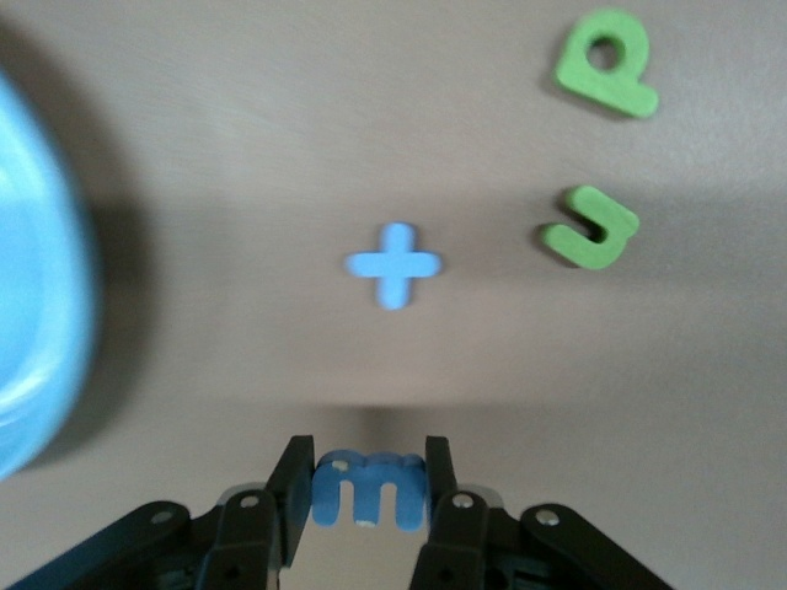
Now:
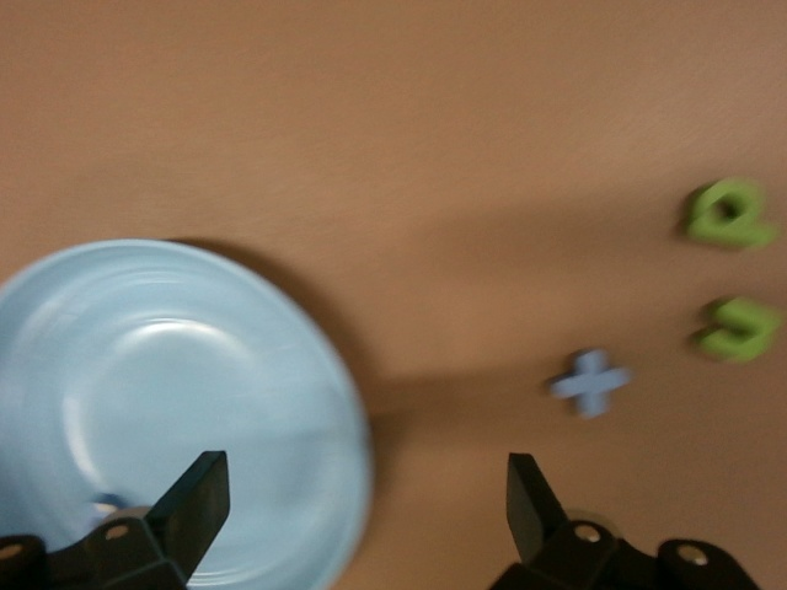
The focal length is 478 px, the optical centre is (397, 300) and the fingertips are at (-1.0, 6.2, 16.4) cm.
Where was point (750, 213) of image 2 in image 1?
[630, 67]
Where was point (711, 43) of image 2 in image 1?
out of view
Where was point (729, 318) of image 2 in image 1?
[577, 214]
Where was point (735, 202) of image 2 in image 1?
[614, 48]
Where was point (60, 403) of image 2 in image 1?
out of view
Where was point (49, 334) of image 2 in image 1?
out of view
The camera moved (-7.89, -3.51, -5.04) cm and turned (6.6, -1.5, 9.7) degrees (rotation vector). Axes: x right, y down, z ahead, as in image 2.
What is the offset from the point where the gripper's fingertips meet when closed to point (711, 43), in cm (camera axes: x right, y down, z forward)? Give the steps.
Match in image 1: out of view, so can't triangulate
Estimated depth ≈ 19.5 cm
Right of the camera = (x − centre x) × depth ÷ focal length = (711 − 397) × 19.5 ÷ 478 = 12.8 cm
Down from the camera = (y − centre y) × depth ÷ focal length = (43 − 300) × 19.5 ÷ 478 = -10.5 cm
From the fingertips = (right, down, depth) − fingertips = (12.8, -10.5, 19.5) − (-1.0, 6.2, 16.4) = (13.8, -16.7, 3.1) cm
Would the fingertips close on that exact spot? no
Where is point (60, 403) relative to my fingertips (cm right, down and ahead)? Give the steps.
Match in image 1: out of view, so can't triangulate
Estimated depth ≈ 23.6 cm
Right of the camera ≈ -16.8 cm
Down from the camera ≈ 5.2 cm
From the fingertips = (right, down, depth) − fingertips = (-16.8, 5.2, 23.6) − (-1.0, 6.2, 16.4) = (-15.8, -1.0, 7.2) cm
Would the fingertips close on that exact spot? no
